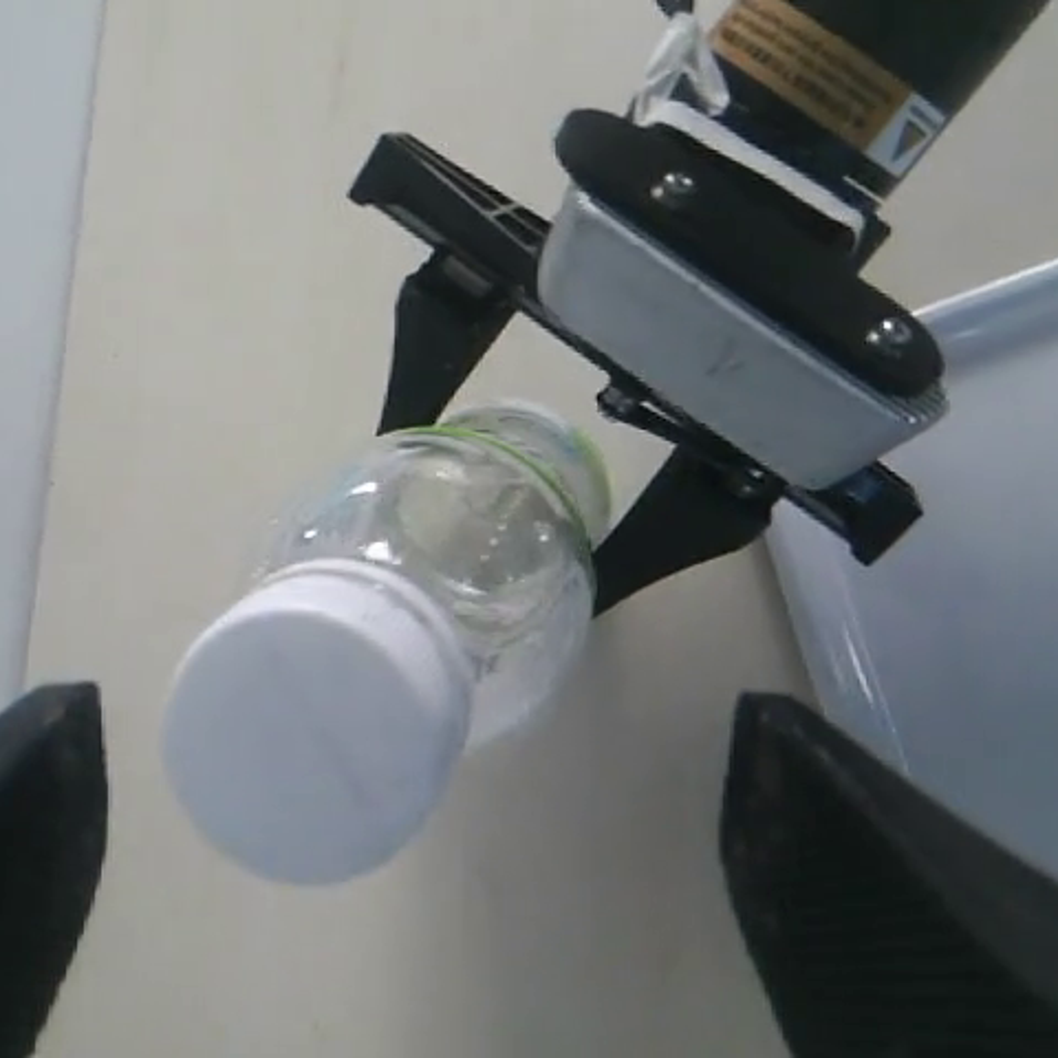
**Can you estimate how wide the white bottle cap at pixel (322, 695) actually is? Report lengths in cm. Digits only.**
4.1

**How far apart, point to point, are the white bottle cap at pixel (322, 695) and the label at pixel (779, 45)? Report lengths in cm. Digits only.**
17.1

